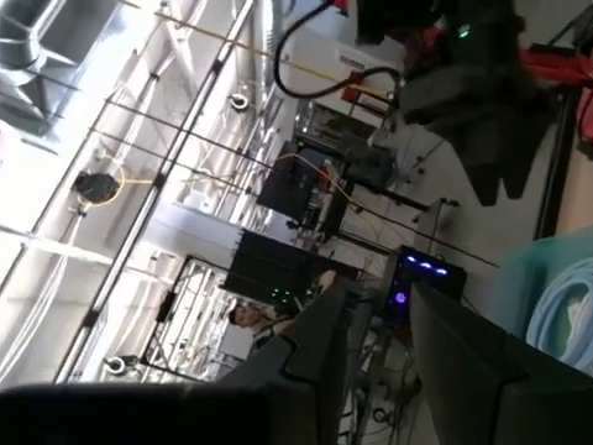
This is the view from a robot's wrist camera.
What's the distance from my viewpoint to the point at column 535, row 22? Give it in m.

3.01

How far back from the lens is the point at column 316, row 252? Give it in m.

3.31

Can you estimate how far the point at column 535, row 22 is from the point at column 283, row 129? Give it in m.

2.45

For this photo, is the point at column 377, row 235 or the point at column 395, row 267 closer to the camera?

point at column 395, row 267

Please report the distance between the lens and the point at column 283, row 129. Give it in m.

4.21

Between the point at column 562, row 195 and the point at column 240, row 111, which is further from where the shot was taken?

point at column 240, row 111

Between the point at column 395, row 267 and the point at column 316, row 252, how far is it? Give it in m.

0.81

Checking: how far is the point at column 240, row 111 from the point at column 562, row 195? Give it in m.

3.95

